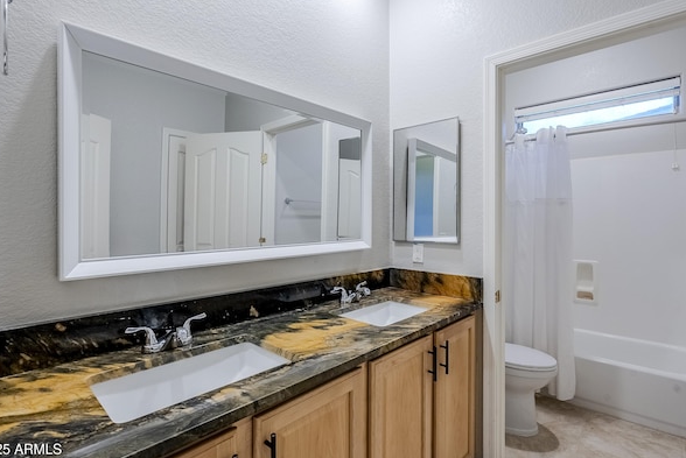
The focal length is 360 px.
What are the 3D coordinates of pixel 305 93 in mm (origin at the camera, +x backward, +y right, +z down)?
(-1681, -176, -635)

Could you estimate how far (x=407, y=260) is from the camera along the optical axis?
211cm

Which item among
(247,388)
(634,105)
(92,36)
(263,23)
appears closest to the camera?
(247,388)

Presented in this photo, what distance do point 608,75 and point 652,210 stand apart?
112cm

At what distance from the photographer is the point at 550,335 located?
2531mm

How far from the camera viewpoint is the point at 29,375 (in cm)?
93

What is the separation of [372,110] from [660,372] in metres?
2.39

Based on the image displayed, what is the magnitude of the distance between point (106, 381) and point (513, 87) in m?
3.67

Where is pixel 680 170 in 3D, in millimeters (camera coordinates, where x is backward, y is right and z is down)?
(-2532, 2438, -421)

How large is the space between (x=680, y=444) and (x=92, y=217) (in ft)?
10.2

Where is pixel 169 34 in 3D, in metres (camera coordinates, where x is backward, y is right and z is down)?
(-1.23, -0.59, -0.67)

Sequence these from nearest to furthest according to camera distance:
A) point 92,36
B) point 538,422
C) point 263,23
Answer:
point 92,36 → point 263,23 → point 538,422

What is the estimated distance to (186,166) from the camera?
1273 millimetres

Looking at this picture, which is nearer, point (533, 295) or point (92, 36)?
point (92, 36)

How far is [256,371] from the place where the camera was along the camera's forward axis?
1168 mm

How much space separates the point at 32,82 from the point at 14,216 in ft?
1.19

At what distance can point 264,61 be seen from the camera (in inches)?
59.4

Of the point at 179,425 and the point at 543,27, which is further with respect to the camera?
the point at 543,27

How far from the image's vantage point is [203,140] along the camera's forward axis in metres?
1.32

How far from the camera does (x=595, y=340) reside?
287 centimetres

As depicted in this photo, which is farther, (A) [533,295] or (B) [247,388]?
(A) [533,295]

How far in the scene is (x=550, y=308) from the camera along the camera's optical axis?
2.55 metres

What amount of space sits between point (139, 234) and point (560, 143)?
8.75 feet
